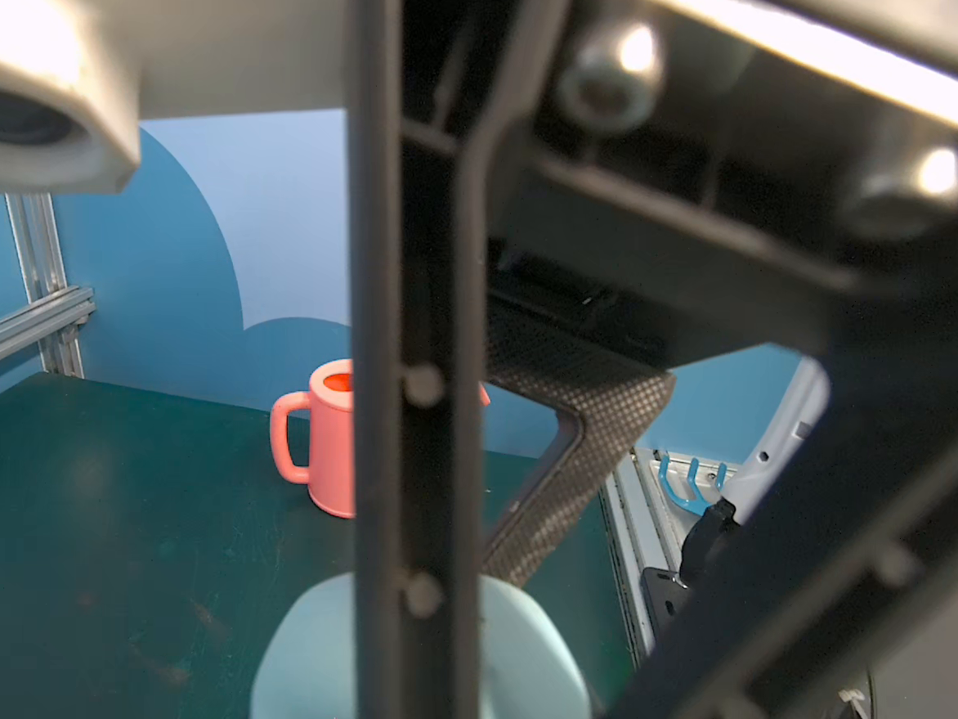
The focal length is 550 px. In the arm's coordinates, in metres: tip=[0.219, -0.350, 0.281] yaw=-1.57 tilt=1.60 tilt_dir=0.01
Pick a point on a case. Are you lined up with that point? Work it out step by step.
Case: pixel (301, 698)
Going straight down, the gripper lands: below the picture
Offset right in the picture: about -0.015 m
Offset up in the picture: about -0.020 m, ignoring height (the point only appears above the landing spot because of the viewpoint)
Picture right, in the arm's axes = (cos(yaw), sin(yaw)) = (cos(-1.57), sin(-1.57)) = (0.001, -1.000)
Picture up, in the arm's axes = (-sin(yaw), cos(yaw)) = (1.000, 0.001)
Move = offset right * picture right + offset up * picture up = -0.015 * (0.001, -1.000) + (-0.020) * (1.000, 0.001) = (-0.020, 0.015) m
Goal = tip + move = (0.219, -0.350) + (-0.020, 0.015) = (0.199, -0.335) m
Distance to move = sqrt((-0.020)^2 + 0.015^2) = 0.025 m
Lined up (within 0.02 m)? 0.025 >= 0.02, so no
